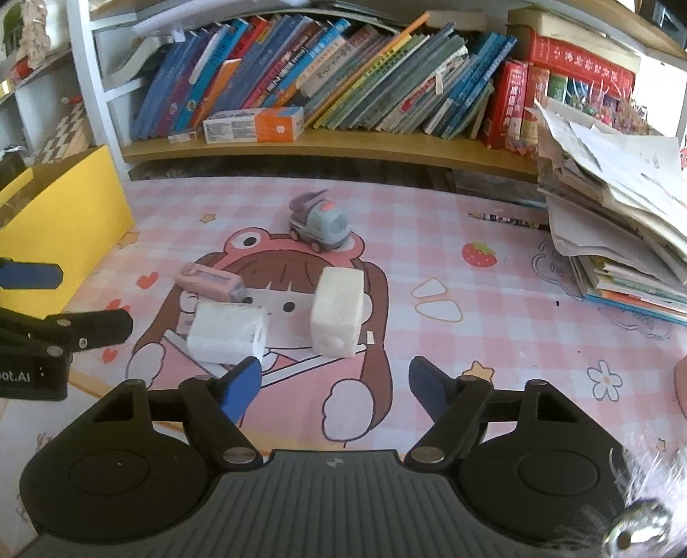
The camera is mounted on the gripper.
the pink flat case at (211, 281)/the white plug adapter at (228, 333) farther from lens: the pink flat case
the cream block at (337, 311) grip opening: 3.2 centimeters
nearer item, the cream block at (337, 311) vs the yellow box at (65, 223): the cream block
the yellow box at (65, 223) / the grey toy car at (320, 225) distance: 27.7 centimeters
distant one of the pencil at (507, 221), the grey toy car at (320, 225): the pencil
